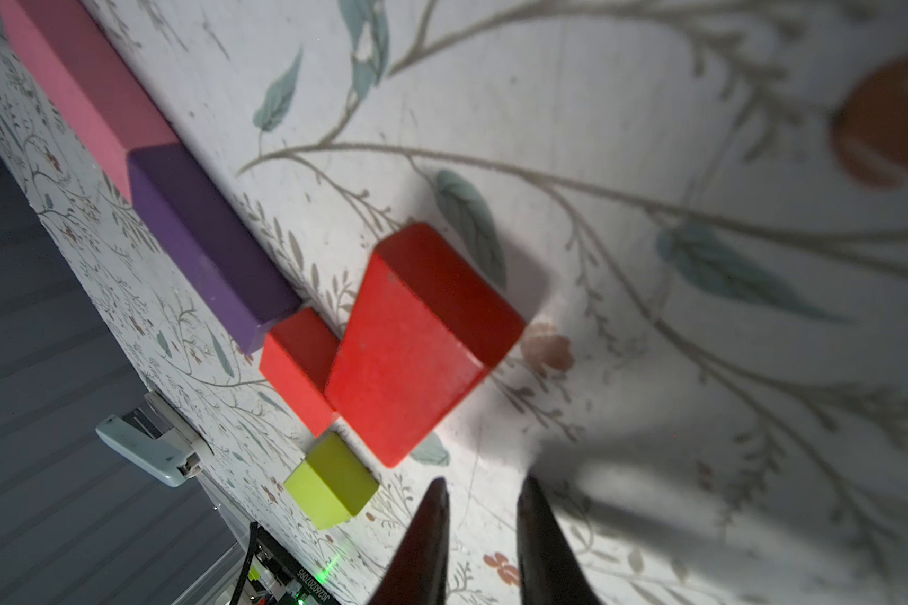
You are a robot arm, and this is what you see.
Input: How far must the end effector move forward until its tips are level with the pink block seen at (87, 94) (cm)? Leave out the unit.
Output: 5.1
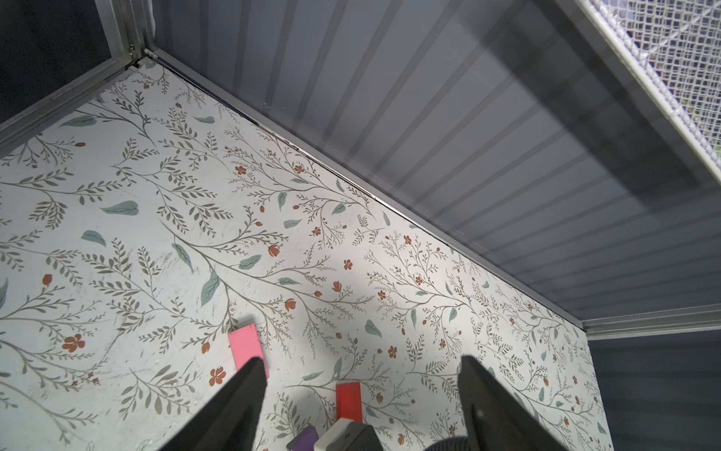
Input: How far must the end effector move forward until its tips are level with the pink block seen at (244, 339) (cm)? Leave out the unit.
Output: 13.8
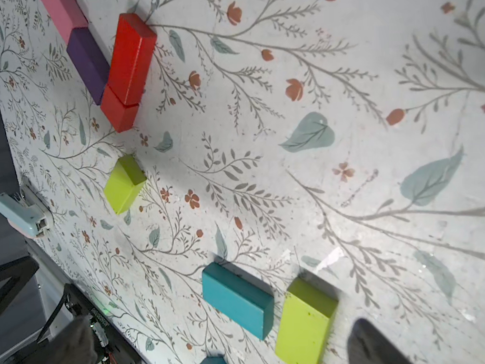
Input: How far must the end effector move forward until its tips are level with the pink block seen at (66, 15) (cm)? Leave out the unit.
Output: 24.1
